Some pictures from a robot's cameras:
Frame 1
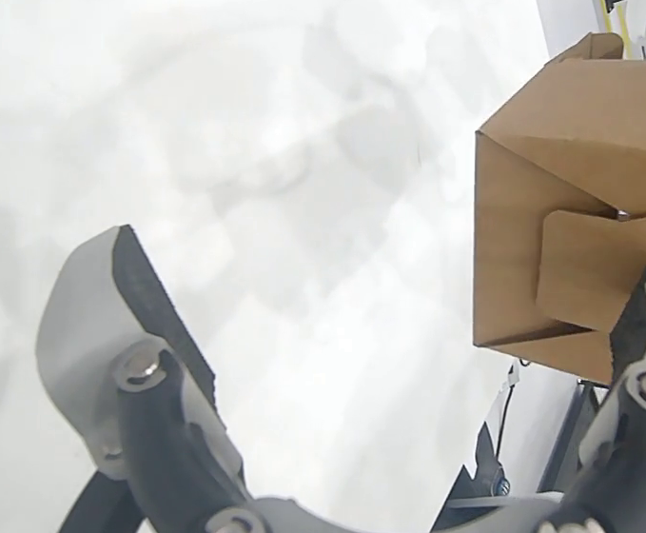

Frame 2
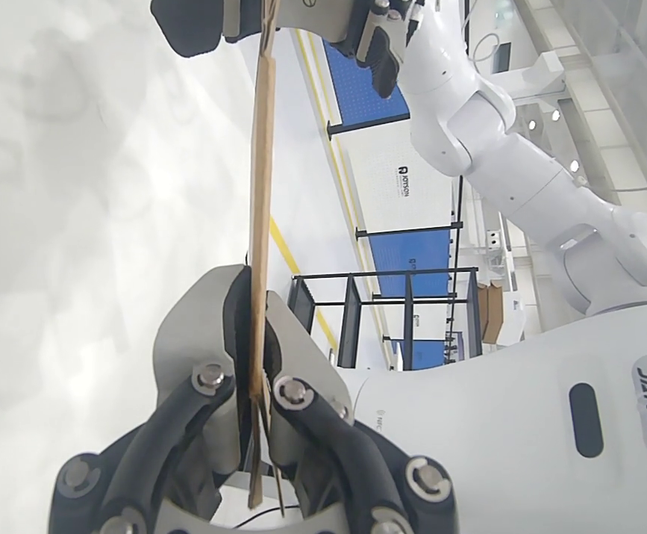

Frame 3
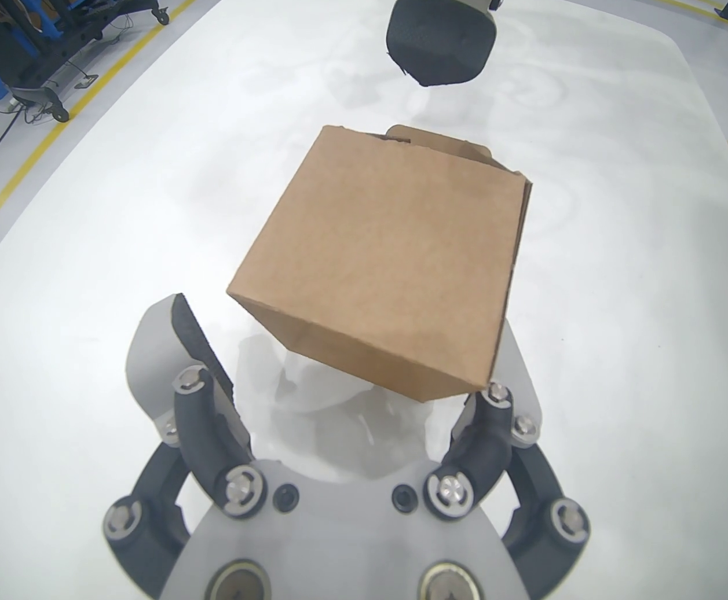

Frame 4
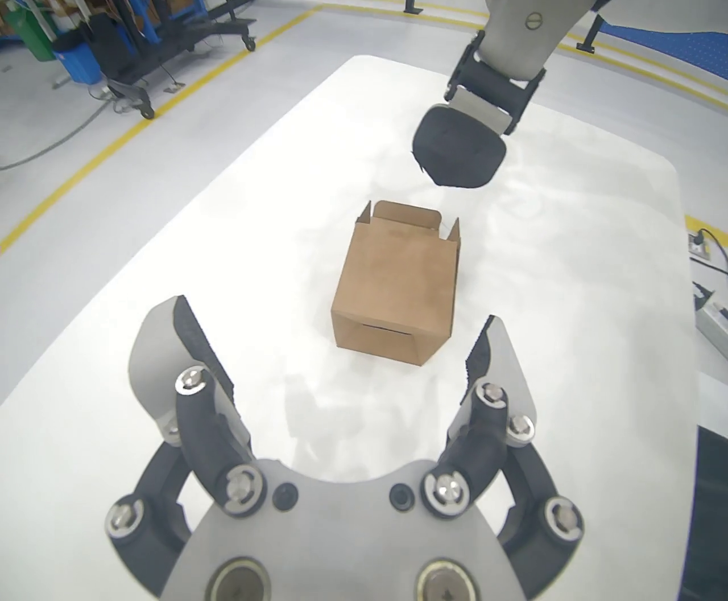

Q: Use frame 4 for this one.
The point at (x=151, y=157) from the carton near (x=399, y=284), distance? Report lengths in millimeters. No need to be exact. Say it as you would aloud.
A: One thousand seven hundred forty-seven millimetres
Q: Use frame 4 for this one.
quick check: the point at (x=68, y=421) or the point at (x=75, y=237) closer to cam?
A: The point at (x=68, y=421)
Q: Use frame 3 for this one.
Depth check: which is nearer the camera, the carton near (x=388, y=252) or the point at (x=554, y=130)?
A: The carton near (x=388, y=252)
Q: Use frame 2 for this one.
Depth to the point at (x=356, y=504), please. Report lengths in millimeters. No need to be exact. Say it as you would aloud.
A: Sixty-one millimetres
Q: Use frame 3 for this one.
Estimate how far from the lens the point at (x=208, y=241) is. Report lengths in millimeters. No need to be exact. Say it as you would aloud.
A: One hundred eighty-four millimetres
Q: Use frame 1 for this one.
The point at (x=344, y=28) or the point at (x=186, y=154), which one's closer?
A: The point at (x=186, y=154)
